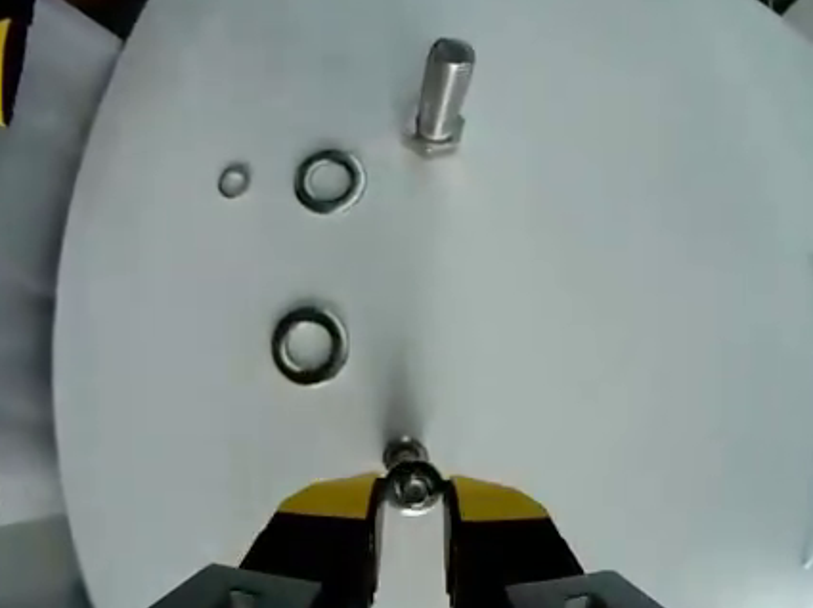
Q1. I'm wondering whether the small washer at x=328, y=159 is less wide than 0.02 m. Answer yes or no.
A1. no

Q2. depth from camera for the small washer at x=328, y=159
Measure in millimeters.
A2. about 195 mm

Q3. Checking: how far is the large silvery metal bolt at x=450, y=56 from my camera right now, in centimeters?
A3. about 13.7 cm

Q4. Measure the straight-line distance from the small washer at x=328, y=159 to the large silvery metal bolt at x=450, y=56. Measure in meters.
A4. about 0.084 m

